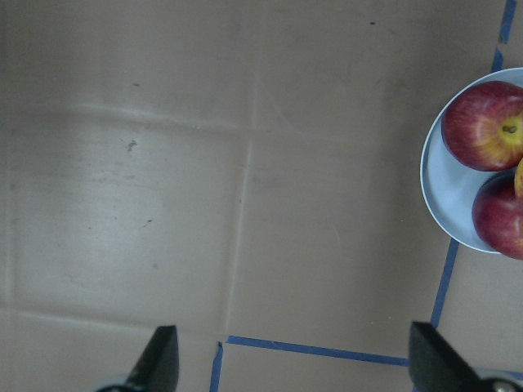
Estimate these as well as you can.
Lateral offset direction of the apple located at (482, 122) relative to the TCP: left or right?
I'd say right.
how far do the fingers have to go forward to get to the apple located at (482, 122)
About 16.9 cm, forward only.
